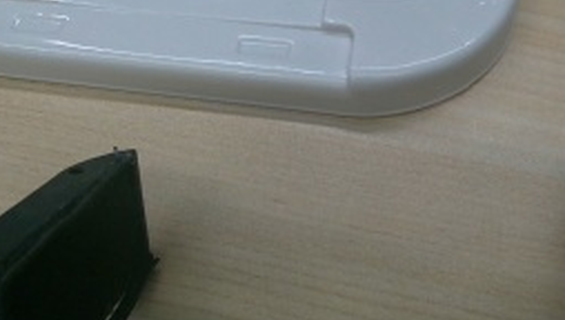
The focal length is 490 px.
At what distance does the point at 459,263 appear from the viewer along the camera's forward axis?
94 mm

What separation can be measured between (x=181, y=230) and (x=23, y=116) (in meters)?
0.048

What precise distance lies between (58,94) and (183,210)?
4.4 centimetres

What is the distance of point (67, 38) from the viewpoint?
0.113 meters

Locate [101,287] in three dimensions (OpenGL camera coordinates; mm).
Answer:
(-26, -18, -74)

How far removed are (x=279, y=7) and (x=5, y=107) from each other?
68 mm

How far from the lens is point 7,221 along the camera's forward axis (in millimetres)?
65

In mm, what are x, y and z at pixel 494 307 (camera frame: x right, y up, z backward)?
(41, -28, -90)

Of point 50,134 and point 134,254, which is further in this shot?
point 50,134

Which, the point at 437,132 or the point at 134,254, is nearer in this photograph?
the point at 134,254

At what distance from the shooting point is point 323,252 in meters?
0.098

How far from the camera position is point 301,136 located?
0.358 ft

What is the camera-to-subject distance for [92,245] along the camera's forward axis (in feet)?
0.233

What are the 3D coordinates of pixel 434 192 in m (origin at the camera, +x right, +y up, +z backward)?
(0.032, -0.007, -0.100)

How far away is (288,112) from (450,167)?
0.126ft

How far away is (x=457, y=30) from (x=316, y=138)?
39 millimetres

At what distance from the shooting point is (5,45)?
11.5cm

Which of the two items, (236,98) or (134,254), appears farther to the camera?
(236,98)

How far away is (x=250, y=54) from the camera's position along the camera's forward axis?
0.106 m

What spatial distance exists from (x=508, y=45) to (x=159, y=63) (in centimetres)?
8.4

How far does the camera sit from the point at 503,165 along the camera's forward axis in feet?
0.332
